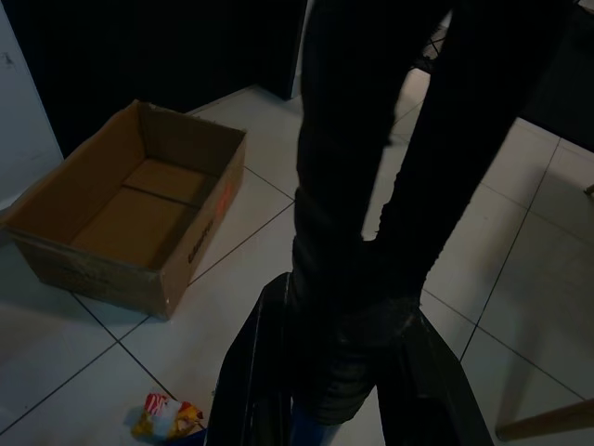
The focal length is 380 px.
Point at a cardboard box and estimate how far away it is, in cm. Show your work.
Position in the image: (163, 211)
Opposite edges: (75, 291), (170, 111)
Size in the image = √((170 − 75)² + (291 − 111)²) = 204 px
Actual size ≈ 47.3 cm
Depth = focal length × actual size ÷ size in the image = 380 × 47.3 ÷ 204 = 88.1 cm
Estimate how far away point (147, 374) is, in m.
0.717
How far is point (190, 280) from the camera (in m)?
0.846
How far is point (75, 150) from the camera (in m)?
0.792
